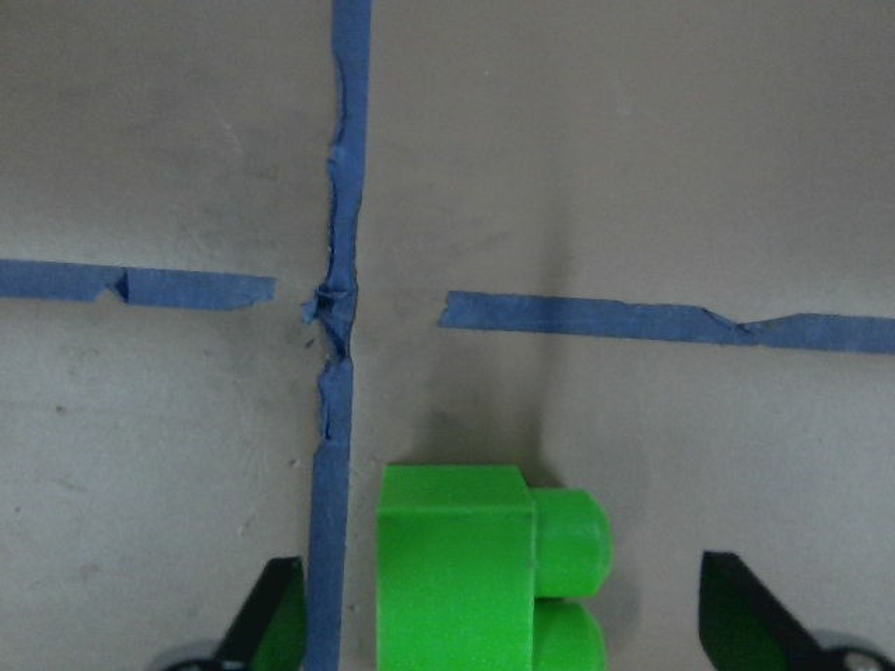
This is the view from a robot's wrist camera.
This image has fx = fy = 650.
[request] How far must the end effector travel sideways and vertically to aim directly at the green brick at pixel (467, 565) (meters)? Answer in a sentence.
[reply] You'd go 0.008m to the left and 0.005m up.
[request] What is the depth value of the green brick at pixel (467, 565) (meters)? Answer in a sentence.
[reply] That's 0.152m.
